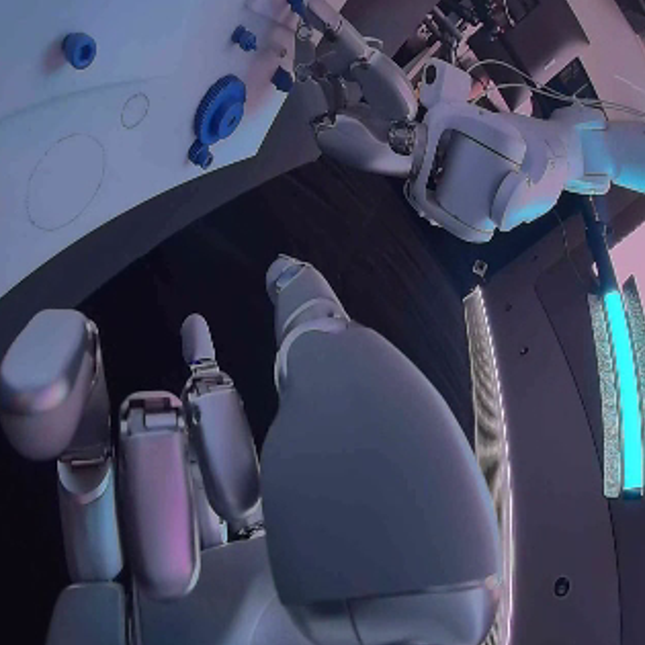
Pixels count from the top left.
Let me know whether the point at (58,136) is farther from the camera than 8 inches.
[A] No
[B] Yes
A

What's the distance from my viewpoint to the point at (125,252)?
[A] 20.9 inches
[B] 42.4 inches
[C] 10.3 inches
C

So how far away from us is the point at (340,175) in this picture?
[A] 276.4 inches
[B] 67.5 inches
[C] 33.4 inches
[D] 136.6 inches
B

